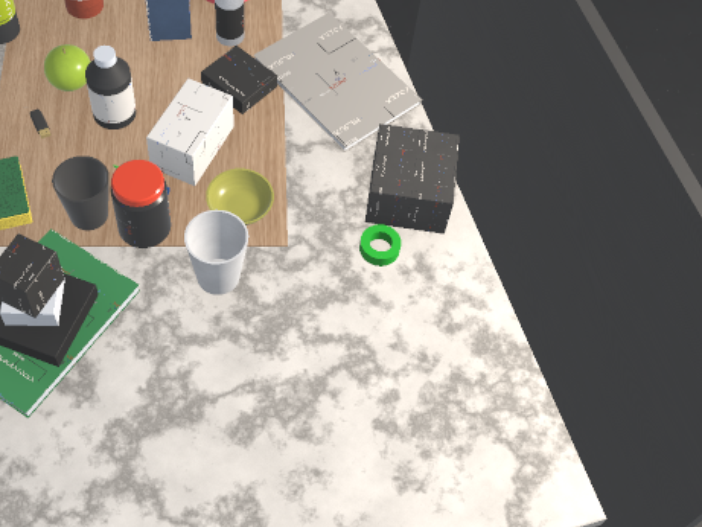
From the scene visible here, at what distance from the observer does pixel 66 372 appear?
1.301 meters

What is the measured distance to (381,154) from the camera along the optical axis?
4.687 feet

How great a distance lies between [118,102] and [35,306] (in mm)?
361

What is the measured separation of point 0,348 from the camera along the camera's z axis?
1294 millimetres

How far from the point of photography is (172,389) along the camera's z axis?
51.42 inches

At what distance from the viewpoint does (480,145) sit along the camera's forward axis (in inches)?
72.05

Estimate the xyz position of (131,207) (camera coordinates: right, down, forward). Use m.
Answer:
(-0.283, -0.072, 1.322)

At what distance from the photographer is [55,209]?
1.427 meters

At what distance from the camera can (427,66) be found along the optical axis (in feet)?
6.564

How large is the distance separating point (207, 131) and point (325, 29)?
1.026 feet

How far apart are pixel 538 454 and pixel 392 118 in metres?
0.542

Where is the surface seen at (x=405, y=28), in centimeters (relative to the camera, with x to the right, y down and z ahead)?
(15.3, -65.9, 290.2)

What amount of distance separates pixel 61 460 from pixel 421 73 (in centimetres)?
112.0

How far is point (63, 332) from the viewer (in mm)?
1281

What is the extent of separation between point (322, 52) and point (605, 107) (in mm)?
455

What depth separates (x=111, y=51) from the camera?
4.642 ft

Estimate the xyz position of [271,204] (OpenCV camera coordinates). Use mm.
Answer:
(-110, -81, 1428)

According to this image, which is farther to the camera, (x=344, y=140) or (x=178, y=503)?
(x=344, y=140)

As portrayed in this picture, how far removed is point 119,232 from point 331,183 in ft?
1.019
